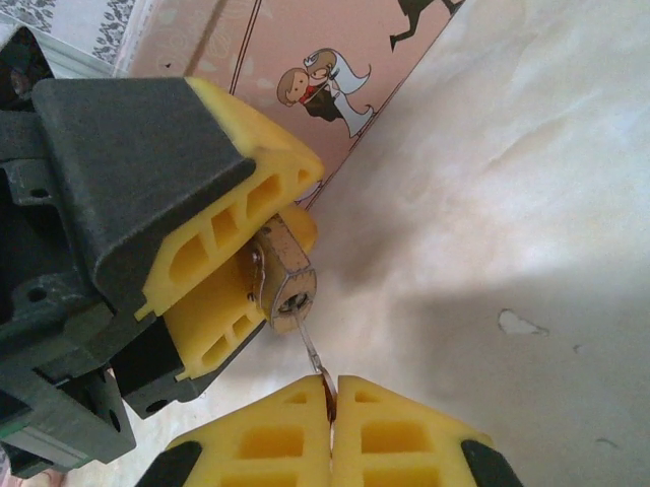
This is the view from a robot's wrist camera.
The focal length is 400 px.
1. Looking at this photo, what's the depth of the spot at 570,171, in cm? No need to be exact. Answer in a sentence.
I'd say 9 cm.
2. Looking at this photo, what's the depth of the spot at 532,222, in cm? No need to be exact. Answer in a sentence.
I'd say 10 cm.
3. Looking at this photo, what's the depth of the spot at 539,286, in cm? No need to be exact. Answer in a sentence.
I'd say 9 cm.
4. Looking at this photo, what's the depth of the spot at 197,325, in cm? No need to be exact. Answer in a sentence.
I'd say 11 cm.
